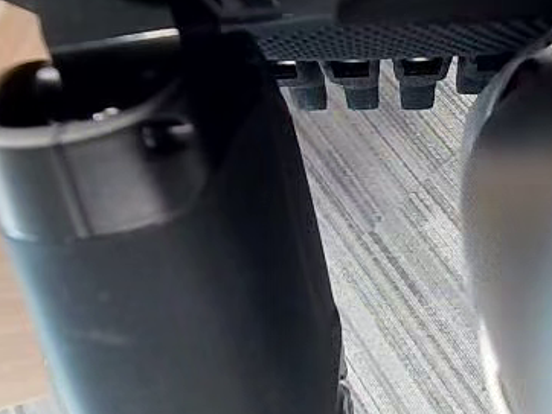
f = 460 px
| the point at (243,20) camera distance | 0.064 metres |
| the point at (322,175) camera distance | 0.747 metres |
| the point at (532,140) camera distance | 0.062 metres |
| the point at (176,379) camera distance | 0.054 metres |
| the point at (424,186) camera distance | 0.644 metres |
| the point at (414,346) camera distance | 0.652 metres |
